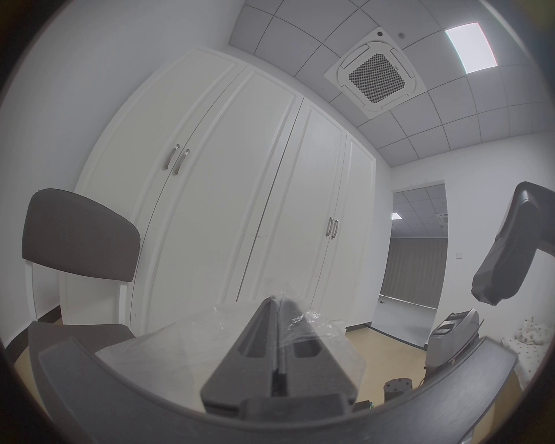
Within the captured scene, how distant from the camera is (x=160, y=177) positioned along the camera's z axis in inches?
17.69

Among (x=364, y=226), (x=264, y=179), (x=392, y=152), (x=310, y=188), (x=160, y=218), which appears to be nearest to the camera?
(x=160, y=218)

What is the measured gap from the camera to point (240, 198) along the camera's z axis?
1.915ft

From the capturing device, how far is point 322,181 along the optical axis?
0.782 meters

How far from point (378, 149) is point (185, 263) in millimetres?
3047

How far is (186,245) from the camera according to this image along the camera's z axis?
48.6 cm

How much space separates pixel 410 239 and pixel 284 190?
21.877 feet

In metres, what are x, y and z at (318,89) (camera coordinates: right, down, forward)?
(0.562, -1.805, 1.563)

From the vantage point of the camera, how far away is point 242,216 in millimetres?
585

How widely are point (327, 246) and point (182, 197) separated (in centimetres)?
71.7

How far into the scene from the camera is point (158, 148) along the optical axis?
1.446ft

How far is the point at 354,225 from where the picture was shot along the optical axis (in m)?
0.890

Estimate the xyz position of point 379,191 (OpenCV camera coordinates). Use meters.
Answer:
(1.633, -0.505, 2.097)

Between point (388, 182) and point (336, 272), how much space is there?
8.110 feet

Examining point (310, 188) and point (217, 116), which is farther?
point (310, 188)

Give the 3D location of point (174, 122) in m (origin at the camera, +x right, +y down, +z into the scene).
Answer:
(-0.421, -0.413, 0.464)

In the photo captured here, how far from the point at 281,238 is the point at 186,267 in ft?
1.311

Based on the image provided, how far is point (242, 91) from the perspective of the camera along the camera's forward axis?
0.600 m

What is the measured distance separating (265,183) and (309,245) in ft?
1.191

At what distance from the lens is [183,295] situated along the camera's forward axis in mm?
467

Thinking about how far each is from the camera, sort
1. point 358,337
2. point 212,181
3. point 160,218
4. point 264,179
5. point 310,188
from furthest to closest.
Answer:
point 358,337
point 310,188
point 264,179
point 212,181
point 160,218

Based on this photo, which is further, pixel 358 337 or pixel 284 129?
pixel 358 337
